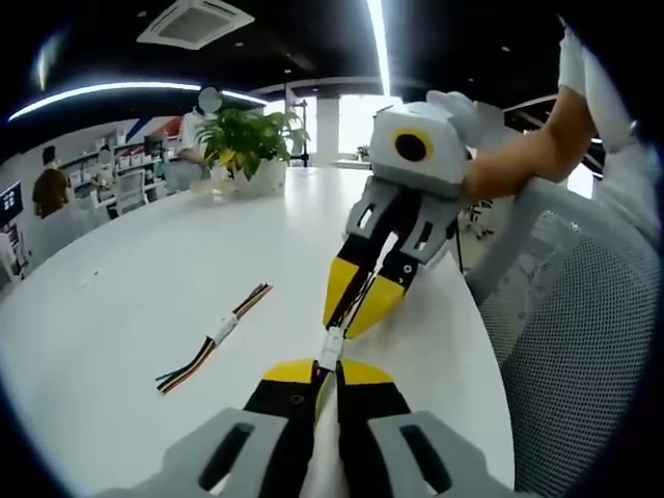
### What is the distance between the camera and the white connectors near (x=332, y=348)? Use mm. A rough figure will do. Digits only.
133

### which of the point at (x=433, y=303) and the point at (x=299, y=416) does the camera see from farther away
point at (x=433, y=303)

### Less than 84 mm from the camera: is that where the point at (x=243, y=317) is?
no

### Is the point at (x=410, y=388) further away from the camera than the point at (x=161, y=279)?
no

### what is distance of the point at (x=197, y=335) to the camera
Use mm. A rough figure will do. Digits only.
165

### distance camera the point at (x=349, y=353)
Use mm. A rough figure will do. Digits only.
161

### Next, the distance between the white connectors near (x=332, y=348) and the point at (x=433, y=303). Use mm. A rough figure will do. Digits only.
138

